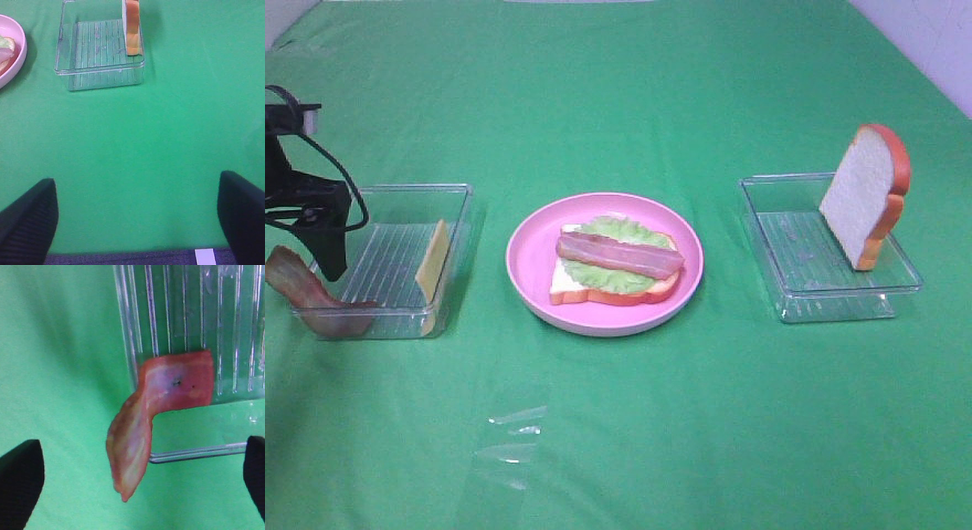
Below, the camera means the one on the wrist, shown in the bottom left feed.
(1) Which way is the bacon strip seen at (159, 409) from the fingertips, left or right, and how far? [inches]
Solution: right: 0.5
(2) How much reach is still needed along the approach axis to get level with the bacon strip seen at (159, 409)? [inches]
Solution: 2.8
